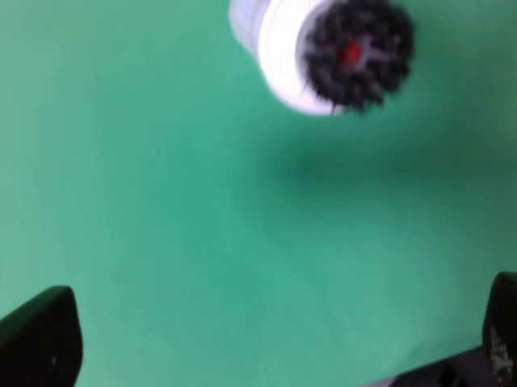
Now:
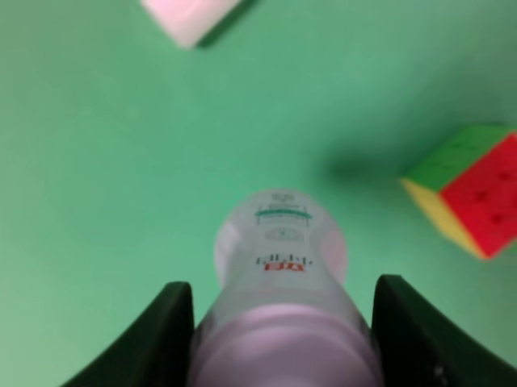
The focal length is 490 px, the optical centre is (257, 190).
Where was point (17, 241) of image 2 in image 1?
out of view
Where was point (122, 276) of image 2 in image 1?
[169, 37]
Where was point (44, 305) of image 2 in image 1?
[61, 47]
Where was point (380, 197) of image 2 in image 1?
[510, 25]
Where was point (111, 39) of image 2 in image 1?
out of view
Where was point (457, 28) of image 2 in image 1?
out of view
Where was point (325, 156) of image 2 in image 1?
out of view
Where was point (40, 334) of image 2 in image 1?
[48, 84]
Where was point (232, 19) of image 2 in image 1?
out of view
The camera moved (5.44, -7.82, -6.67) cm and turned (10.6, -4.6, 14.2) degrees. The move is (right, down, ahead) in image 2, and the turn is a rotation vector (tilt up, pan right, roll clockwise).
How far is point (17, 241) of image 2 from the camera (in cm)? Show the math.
In image 1: out of view, so can't triangulate
Depth by eye ≈ 32.1 cm
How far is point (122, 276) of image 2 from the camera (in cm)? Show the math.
In image 1: (169, 37)
Lens distortion: small
Corrected for the turn = (169, 37) rotated by (-10.6, 4.6, -14.2) degrees = (189, 152)
Shift in y = 152 - 276 = -124 px
Pixels from centre = 152 - 190 = -38 px
Depth = (focal length × move down - pixels from centre × move ahead) / shift = (490 × (-7.82) - (-38) × (-6.67)) / (-124) = (-3831.8 - 253.46) / (-124) = -4085.26 / (-124) = 32.9 cm
